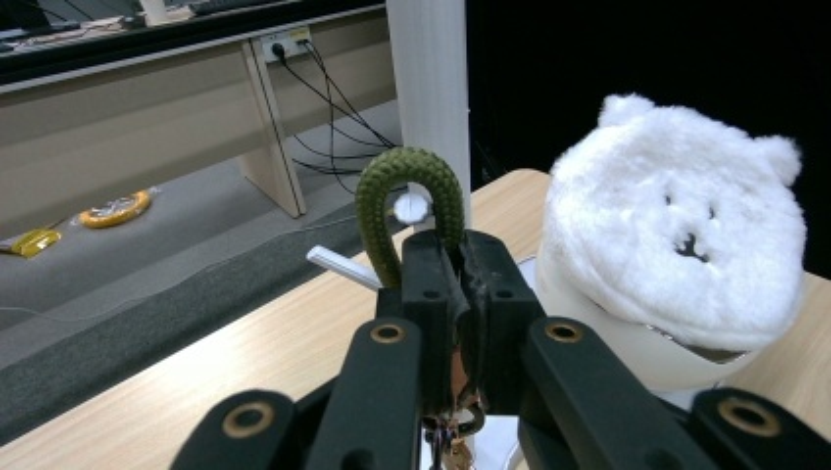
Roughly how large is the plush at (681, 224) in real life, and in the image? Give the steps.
True size ~ 14.1 cm
Endpoints: (549, 191), (800, 254)
Size in the image = sqrt((800 - 549)**2 + (254 - 191)**2) = 259 px
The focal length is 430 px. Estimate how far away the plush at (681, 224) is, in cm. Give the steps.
Distance = focal length * true size / size in the image = 430 * 14.1 / 259 = 23.4 cm
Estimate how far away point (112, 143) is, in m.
1.185
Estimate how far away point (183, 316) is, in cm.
131.9
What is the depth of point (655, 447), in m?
0.048
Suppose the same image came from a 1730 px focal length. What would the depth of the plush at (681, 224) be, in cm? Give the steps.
Distance = focal length * true size / size in the image = 1730 * 14.1 / 259 = 94.2 cm
